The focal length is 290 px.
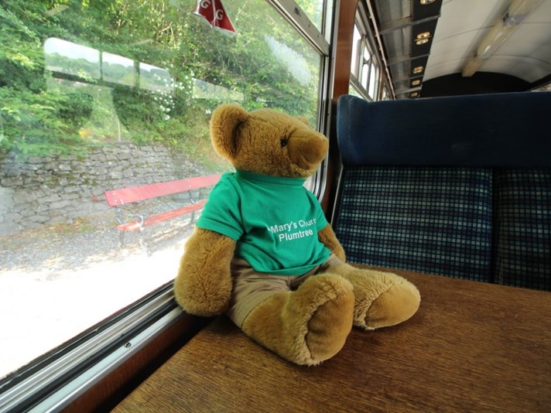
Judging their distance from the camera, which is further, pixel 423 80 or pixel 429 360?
pixel 423 80

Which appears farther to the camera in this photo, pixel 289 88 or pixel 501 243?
pixel 289 88

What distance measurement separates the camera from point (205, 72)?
38.9 inches

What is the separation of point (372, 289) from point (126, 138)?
728mm

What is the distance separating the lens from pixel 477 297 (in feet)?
2.89

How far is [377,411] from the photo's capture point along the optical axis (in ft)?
1.60

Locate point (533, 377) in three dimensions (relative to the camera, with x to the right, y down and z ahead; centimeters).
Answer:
(51, 33, 56)

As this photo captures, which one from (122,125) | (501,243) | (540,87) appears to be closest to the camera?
(122,125)

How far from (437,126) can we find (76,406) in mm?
1571

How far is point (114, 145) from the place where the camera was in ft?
2.33

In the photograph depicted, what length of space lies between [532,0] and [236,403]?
19.1ft

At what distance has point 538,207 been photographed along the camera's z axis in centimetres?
120

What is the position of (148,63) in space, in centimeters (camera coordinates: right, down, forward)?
(-34, -39, 77)

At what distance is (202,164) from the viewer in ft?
3.34

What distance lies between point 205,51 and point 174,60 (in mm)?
159

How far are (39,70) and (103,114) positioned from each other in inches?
5.6

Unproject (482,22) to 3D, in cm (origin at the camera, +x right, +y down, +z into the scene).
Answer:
(374, -333, 519)

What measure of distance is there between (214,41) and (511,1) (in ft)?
18.7

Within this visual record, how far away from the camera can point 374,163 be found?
1.52 metres

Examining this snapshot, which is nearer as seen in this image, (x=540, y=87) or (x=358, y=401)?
(x=358, y=401)

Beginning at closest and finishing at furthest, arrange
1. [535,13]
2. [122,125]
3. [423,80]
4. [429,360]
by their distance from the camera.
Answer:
[429,360]
[122,125]
[535,13]
[423,80]

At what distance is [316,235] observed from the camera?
89 cm

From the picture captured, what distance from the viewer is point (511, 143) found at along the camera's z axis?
1242 mm
